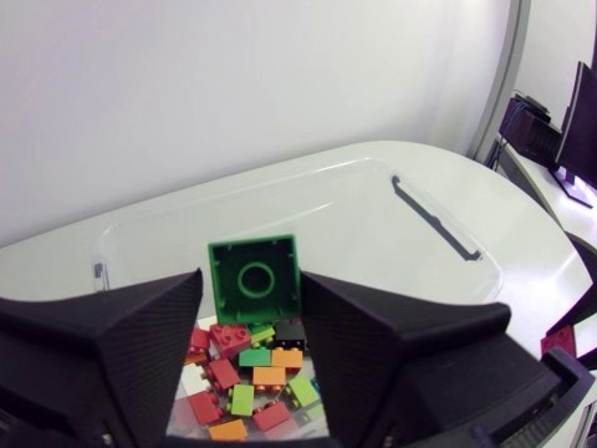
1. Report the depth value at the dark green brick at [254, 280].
Maybe 9.8 cm.
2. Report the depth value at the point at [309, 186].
Maybe 25.4 cm.
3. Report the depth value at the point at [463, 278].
Maybe 23.0 cm.
